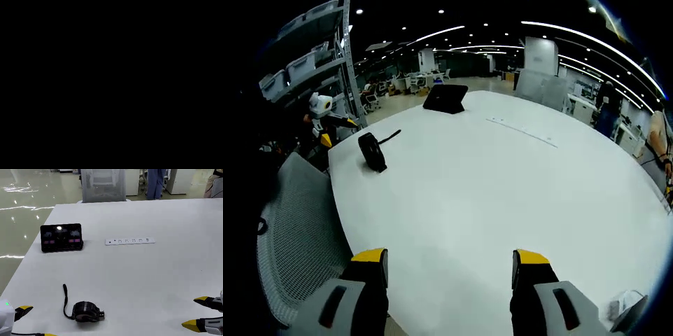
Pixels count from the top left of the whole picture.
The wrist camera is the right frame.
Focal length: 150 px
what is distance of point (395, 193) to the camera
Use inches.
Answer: 11.0 inches.
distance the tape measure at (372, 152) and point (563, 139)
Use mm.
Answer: 620 millimetres.
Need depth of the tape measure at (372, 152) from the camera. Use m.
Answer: 0.333 metres.
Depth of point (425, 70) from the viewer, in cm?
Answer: 436.7 centimetres.
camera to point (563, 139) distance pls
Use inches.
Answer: 16.5 inches.
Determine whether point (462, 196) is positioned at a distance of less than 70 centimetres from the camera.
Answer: Yes.
